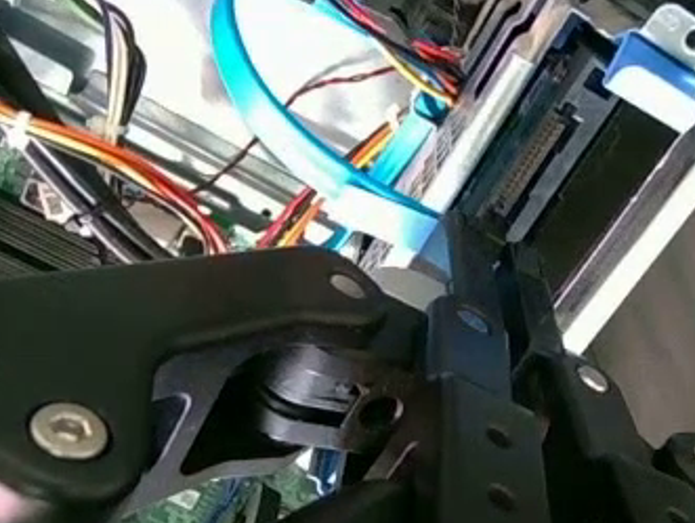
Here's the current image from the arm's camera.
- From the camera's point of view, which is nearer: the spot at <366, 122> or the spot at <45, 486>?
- The spot at <45, 486>, it seems.
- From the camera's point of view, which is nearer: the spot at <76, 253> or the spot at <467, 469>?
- The spot at <467, 469>, it seems.
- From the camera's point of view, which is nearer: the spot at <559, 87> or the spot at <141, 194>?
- The spot at <559, 87>, it seems.
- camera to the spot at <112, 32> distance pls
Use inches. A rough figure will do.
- Close to 10 inches.
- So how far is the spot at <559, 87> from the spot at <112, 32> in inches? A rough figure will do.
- It's about 6 inches.
